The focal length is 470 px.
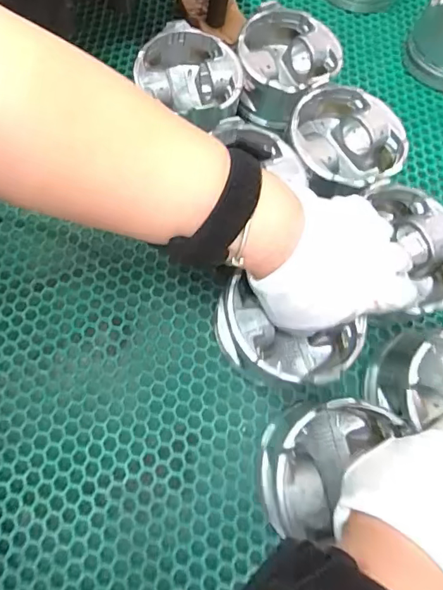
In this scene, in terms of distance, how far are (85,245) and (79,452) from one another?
16.7 centimetres

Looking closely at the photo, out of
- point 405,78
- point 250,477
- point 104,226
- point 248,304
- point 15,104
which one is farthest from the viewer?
point 405,78

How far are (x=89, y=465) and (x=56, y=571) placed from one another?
0.066 meters

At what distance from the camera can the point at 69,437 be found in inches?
15.08

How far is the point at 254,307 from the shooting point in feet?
1.147

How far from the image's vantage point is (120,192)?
0.223 meters

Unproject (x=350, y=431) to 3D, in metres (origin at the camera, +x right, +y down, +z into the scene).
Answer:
(0.090, 0.091, 0.379)

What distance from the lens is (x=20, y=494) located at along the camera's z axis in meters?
0.371

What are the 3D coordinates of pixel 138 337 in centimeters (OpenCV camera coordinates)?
(-7.1, 3.1, 40.6)

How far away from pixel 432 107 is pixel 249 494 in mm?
432

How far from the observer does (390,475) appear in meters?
0.288

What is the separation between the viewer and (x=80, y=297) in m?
0.407

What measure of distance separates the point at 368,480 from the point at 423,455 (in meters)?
0.036

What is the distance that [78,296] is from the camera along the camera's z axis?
0.407 m

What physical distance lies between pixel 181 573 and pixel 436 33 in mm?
540

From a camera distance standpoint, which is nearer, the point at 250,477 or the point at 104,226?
the point at 104,226

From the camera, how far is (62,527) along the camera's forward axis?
37.0 cm

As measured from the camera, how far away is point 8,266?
0.405 meters

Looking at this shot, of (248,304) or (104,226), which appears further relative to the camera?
(248,304)

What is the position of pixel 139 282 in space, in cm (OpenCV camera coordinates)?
(-7.4, -1.5, 41.8)

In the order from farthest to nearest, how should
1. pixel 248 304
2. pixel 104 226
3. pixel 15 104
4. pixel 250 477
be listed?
1. pixel 250 477
2. pixel 248 304
3. pixel 104 226
4. pixel 15 104

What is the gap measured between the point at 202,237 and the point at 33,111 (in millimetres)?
136
